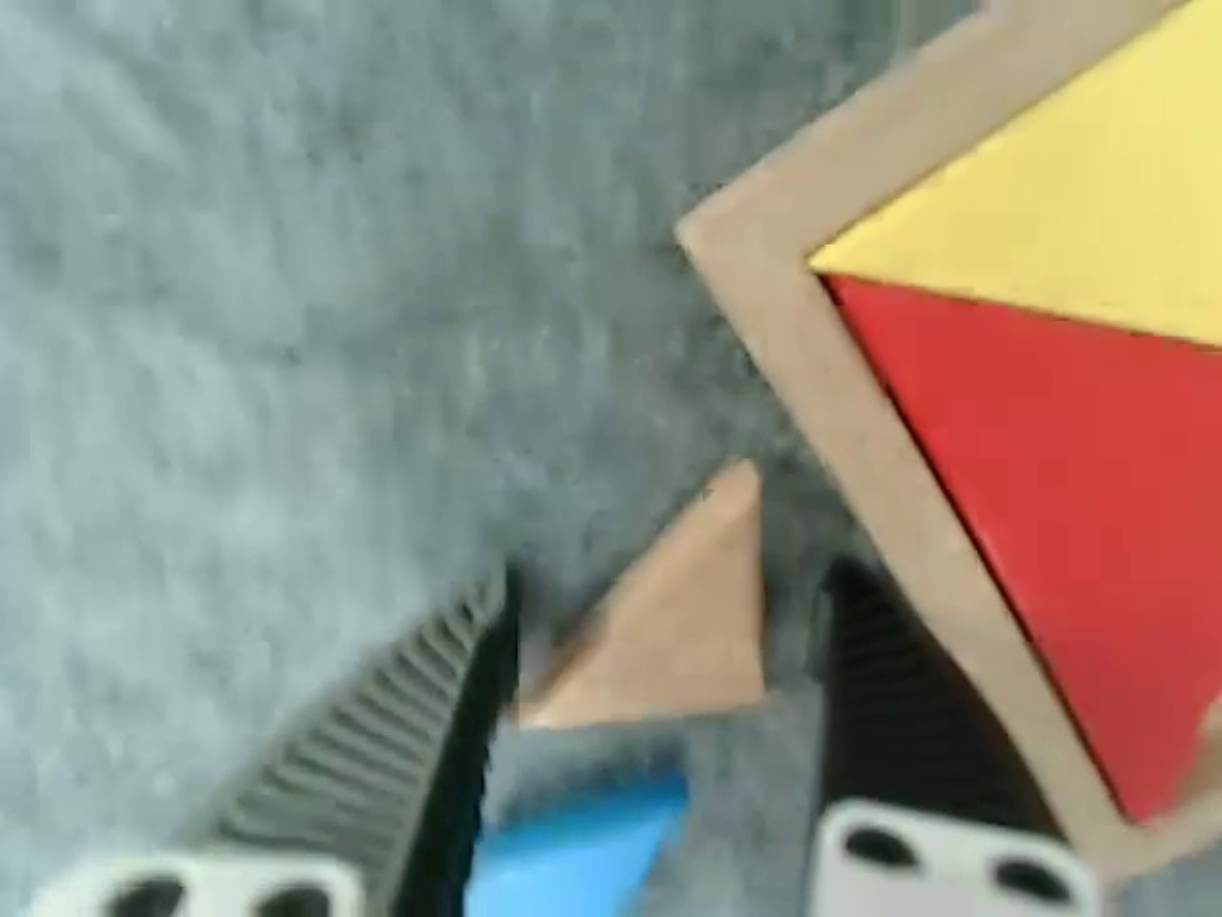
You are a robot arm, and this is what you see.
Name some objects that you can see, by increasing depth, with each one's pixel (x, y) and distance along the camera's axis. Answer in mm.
- yellow triangle block: [1100, 201]; 92 mm
- wooden puzzle tray: [757, 243]; 93 mm
- red triangle block: [1083, 463]; 104 mm
- blue triangle block: [592, 856]; 127 mm

